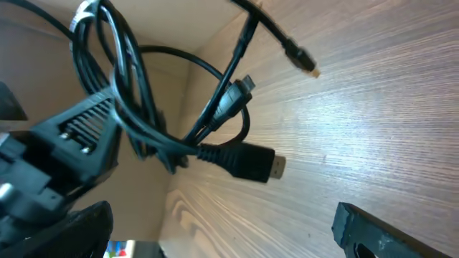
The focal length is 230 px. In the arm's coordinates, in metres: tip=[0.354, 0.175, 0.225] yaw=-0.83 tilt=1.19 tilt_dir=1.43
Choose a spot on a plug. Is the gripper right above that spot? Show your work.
Plug: pixel (251, 161)
Spot straight below the gripper: (447, 217)
Gap right in the image ≈ -0.021 m
Gap up in the image ≈ 0.030 m
Image right, in the arm's axes = (cos(yaw), sin(yaw)) = (cos(-0.83), sin(-0.83)) = (0.675, -0.738)
Image up, in the arm's axes = (-sin(yaw), cos(yaw)) = (0.738, 0.675)
Move = gap right × image right + gap up × image up = -0.021 × (0.675, -0.738) + 0.030 × (0.738, 0.675) = (0.008, 0.036) m
Goal = tip + move = (0.354, 0.175) + (0.008, 0.036) = (0.362, 0.211) m
Length of the move = √(0.008² + 0.036²) = 0.037 m
Lined up (within 0.02 m)? 0.037 ≥ 0.02, so no
